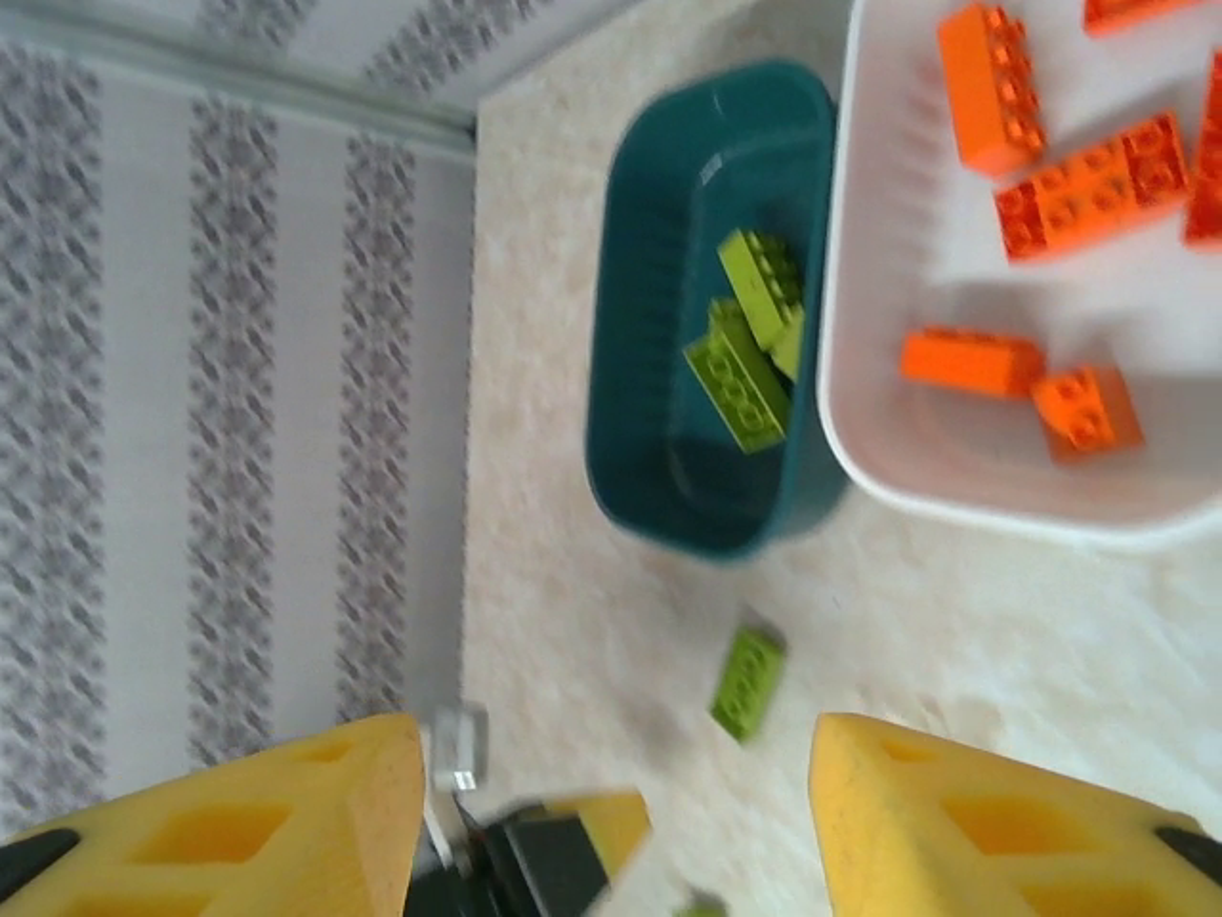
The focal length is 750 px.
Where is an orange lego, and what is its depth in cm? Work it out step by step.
Pixel: (995, 104)
Edge pixels: (950, 96), (1030, 81)
Size in the image = √((1030 − 950)² + (96 − 81)²) = 81 px
True size ≈ 3.3 cm
Distance = focal length × true size / size in the image = 750 × 3.3 / 81 = 30.6 cm
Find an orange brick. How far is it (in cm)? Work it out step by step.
Pixel: (951, 358)
Edge pixels: (968, 390), (977, 334)
Size in the image = √((977 − 968)² + (390 − 334)²) = 57 px
True size ≈ 2.4 cm
Distance = focal length × true size / size in the image = 750 × 2.4 / 57 = 31.6 cm
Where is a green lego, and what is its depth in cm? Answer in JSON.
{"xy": [757, 654], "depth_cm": 43.0}
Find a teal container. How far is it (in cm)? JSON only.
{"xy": [728, 153], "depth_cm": 44.0}
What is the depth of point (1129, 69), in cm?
28.5
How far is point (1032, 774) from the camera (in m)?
0.072
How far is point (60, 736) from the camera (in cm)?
62.1
